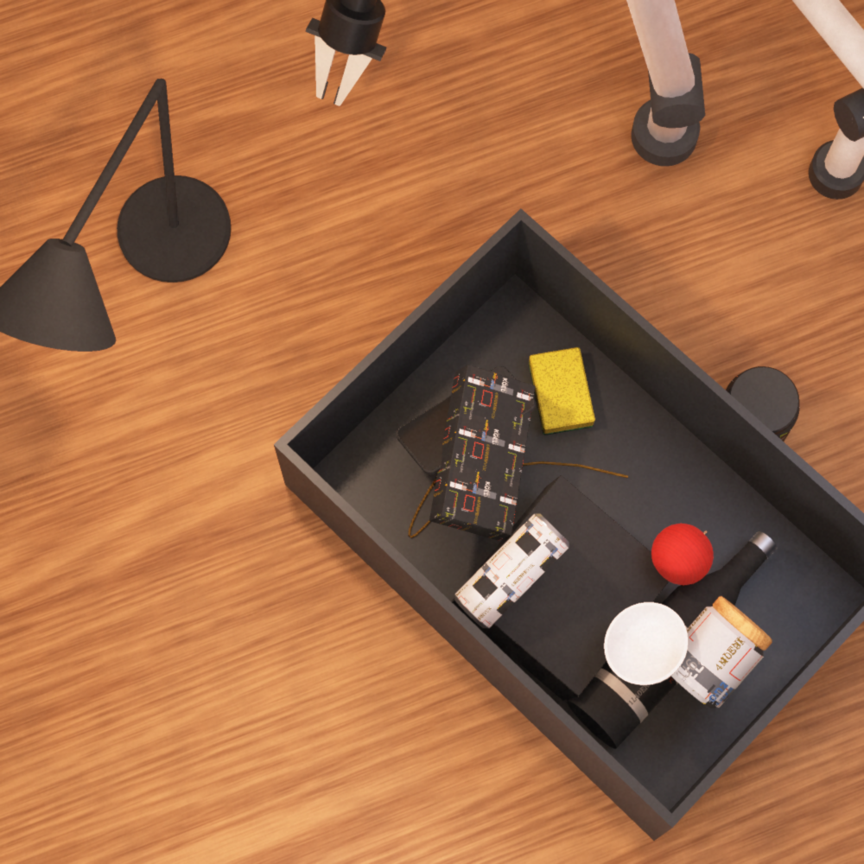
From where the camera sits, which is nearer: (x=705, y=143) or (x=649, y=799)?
(x=649, y=799)

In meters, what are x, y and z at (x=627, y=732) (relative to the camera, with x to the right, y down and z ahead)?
(0.220, 0.338, 2.091)

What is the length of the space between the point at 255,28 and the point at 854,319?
0.852 m

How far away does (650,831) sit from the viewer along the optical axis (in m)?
2.080

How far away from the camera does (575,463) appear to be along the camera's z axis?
223.7cm

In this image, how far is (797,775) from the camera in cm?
213.2

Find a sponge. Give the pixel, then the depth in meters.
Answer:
(562, 390), 2.236 meters

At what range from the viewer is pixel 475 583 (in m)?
2.037

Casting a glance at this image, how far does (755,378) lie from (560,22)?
1.878 ft

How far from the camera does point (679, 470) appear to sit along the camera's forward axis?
2235 millimetres

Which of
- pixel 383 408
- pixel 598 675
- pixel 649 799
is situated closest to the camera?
pixel 649 799

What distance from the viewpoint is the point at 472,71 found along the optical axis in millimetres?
2394

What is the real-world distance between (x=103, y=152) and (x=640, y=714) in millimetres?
976

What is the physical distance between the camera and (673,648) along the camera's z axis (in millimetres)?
2042

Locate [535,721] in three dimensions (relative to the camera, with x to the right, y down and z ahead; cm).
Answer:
(11.8, 33.0, 211.7)

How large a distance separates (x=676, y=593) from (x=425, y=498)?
1.052 ft

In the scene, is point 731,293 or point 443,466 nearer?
point 443,466

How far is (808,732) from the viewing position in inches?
84.49

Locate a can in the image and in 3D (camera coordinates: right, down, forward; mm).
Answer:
[511,571], at (87, 152, 2028)
